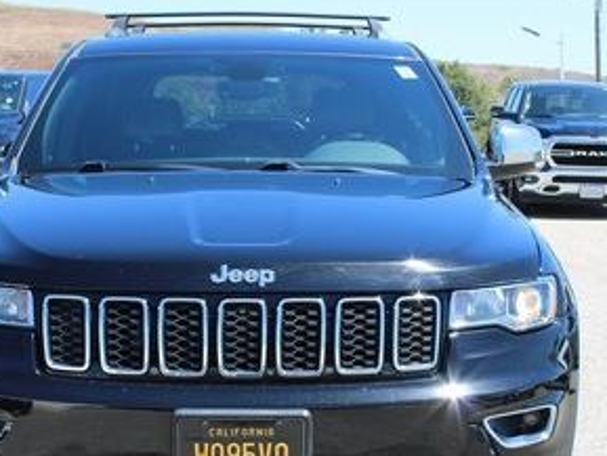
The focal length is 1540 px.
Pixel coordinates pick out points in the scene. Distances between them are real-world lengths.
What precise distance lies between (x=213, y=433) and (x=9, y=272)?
0.71 metres

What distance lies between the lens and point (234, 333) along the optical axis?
397 cm

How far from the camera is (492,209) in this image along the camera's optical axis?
473 centimetres

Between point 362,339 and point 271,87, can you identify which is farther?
point 271,87

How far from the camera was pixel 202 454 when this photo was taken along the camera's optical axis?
3.87 meters

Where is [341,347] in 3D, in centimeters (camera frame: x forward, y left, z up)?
(399, -10, -31)

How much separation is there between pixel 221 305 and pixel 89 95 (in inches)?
74.8

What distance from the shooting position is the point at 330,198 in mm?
4632

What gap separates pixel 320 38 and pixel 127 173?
4.54 feet

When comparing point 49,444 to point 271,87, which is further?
point 271,87

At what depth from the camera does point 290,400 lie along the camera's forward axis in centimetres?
389

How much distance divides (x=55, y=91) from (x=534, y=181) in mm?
14654

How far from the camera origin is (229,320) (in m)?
3.97

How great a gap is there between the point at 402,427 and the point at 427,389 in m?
0.12

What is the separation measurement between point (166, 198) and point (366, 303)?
0.87 m

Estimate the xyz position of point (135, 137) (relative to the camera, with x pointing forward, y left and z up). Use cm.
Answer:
(544, 59, 32)

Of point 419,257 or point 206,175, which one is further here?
point 206,175

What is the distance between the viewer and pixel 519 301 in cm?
417

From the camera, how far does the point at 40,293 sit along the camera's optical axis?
4024 millimetres

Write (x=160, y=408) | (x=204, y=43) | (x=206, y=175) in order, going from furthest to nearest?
(x=204, y=43) → (x=206, y=175) → (x=160, y=408)

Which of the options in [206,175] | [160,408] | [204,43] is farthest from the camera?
[204,43]

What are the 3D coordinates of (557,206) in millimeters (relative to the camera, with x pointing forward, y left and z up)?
(23131, -3824, 315)

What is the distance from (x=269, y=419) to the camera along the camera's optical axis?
3.86m
